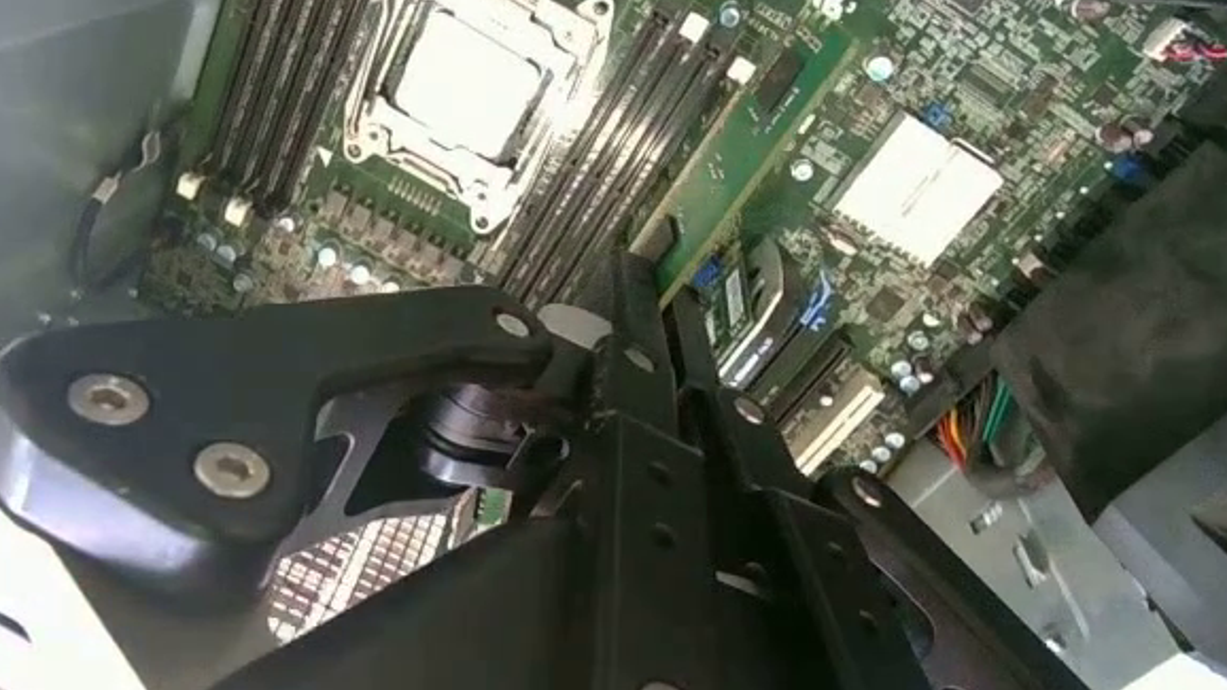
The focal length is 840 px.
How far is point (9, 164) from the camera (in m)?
0.232
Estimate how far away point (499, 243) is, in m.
0.335
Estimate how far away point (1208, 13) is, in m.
0.266
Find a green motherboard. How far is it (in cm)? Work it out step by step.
Pixel: (754, 35)
Opposite edges: (227, 3), (1080, 211)
Size in the image = sqrt((1080 - 227)^2 + (211 - 3)^2) = 878 px
Actual size ≈ 31.9 cm
Distance = focal length * actual size / size in the image = 840 * 31.9 / 878 = 30.5 cm
